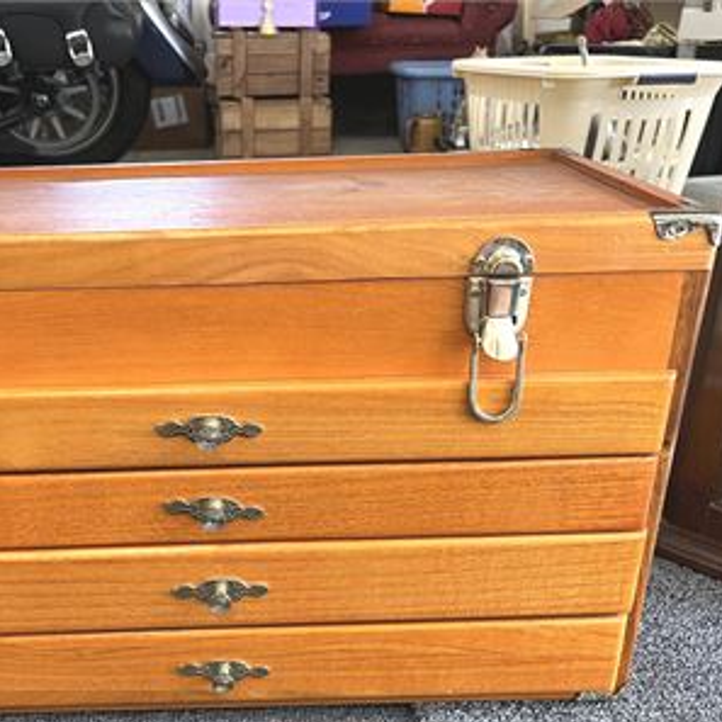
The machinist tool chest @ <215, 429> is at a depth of 0.669 m.
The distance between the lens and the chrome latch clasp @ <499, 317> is 0.643 m.
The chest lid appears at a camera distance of 0.650 m.
